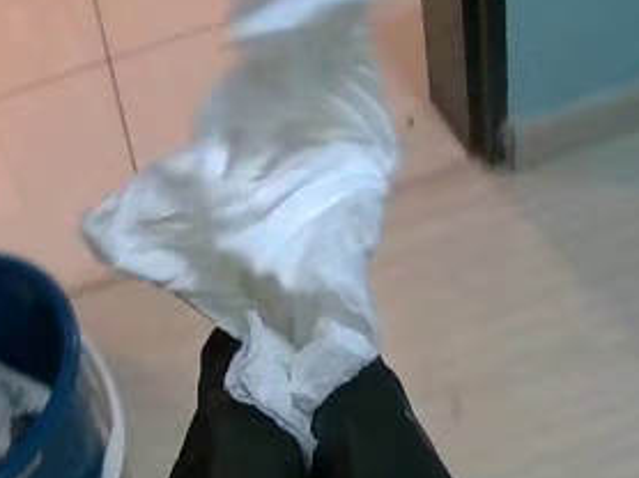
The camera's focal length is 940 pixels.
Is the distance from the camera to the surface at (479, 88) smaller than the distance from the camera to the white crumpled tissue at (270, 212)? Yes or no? No
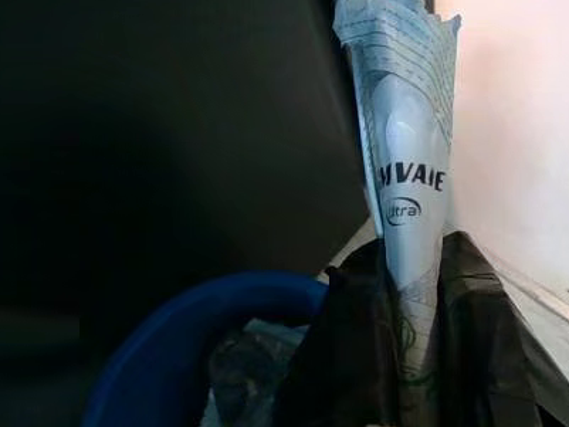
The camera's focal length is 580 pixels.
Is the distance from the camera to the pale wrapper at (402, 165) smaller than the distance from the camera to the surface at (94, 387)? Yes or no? Yes
